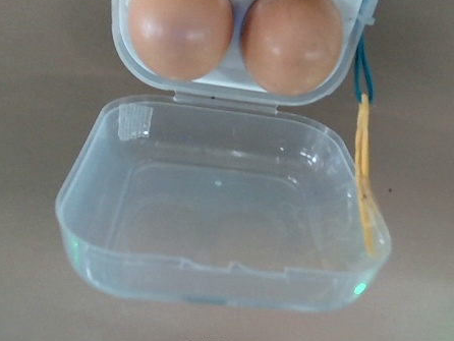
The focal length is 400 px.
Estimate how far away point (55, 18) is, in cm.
18.9
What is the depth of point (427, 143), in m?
0.243
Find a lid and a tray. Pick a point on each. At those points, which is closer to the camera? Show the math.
Lid: at (221, 213), depth: about 19.5 cm
Tray: at (119, 45), depth: about 16.3 cm
Compare the depths: 16.3 < 19.5
Closer to the camera: tray
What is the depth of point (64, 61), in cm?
20.3
